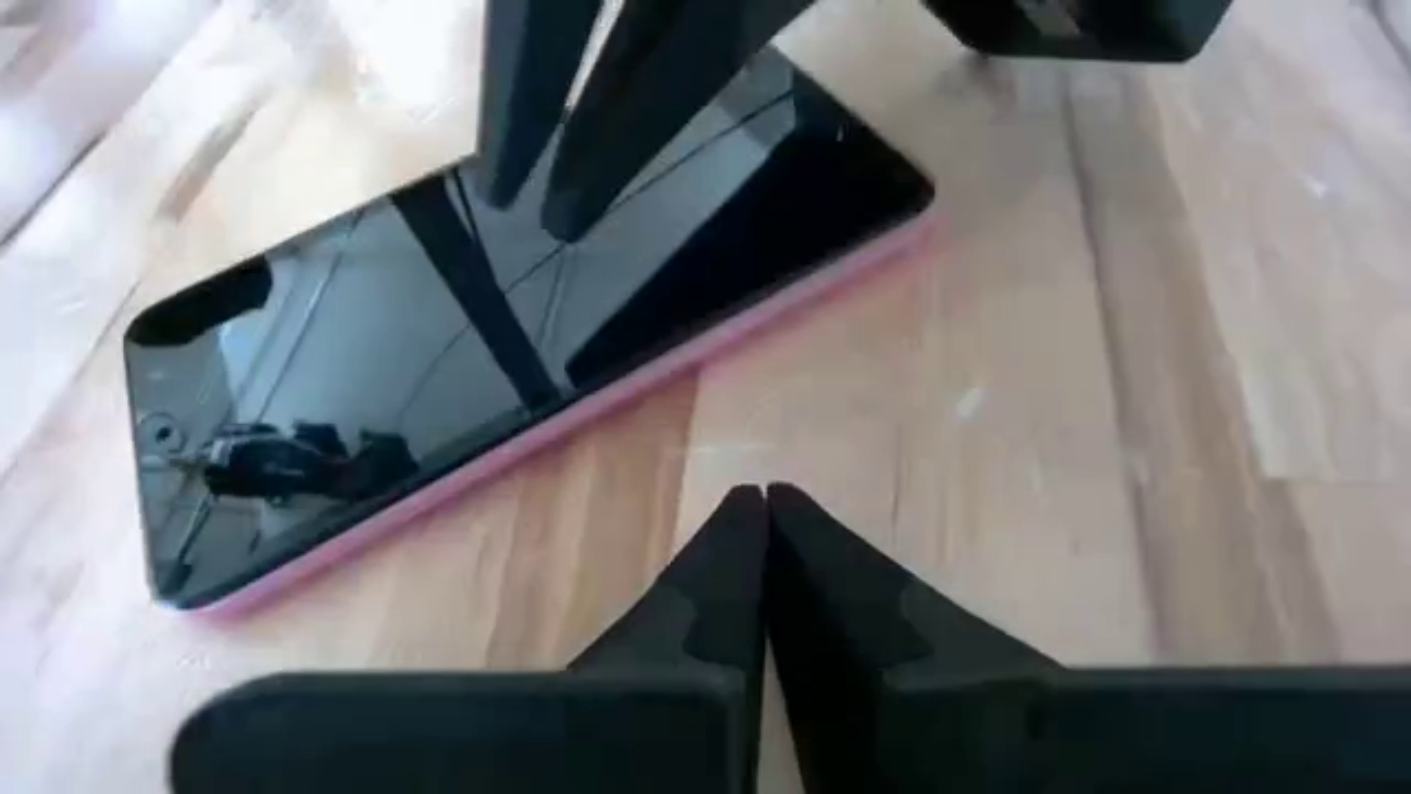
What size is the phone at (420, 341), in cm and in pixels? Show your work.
True size: about 15.0 cm
Edges: (139, 487), (854, 117)
Size in pixels = sqrt((854 - 139)^2 + (487 - 117)^2) = 805 px
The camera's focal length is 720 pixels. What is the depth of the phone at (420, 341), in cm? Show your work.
Distance = focal length * true size / size in pixels = 720 * 15.0 / 805 = 13.4 cm
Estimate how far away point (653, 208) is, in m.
0.141
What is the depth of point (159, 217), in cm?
17.0
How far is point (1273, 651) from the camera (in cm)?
9.1
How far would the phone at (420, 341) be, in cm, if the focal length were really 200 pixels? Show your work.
Distance = focal length * true size / size in pixels = 200 * 15.0 / 805 = 3.7 cm
